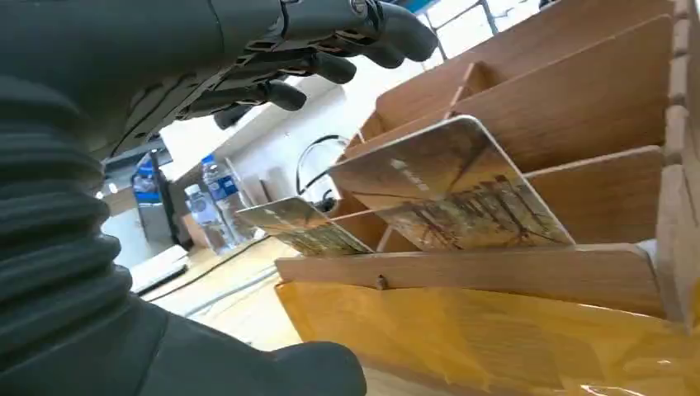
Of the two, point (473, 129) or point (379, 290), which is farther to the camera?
point (379, 290)

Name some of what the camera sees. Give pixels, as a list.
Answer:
- brown picture card [450,190]
- box [578,91]

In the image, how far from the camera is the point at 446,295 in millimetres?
136

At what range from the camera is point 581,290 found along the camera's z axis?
0.332ft

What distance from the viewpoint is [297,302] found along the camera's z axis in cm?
21.8

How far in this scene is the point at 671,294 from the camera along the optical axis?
8.6cm

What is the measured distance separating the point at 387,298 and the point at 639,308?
9.2 centimetres

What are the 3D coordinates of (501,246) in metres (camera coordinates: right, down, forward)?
(0.047, 0.014, 0.116)

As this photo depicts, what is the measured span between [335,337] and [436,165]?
146mm

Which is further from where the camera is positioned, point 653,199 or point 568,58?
point 568,58

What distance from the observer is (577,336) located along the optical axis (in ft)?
0.35

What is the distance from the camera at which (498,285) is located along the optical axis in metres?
0.12

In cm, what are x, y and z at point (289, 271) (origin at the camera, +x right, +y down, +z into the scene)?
(-4.1, 3.9, 21.0)

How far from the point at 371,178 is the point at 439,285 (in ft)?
0.18

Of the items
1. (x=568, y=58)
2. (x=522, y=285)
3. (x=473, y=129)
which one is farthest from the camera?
(x=568, y=58)

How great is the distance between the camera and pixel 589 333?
104mm

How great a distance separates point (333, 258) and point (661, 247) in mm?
126

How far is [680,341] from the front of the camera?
0.09 meters
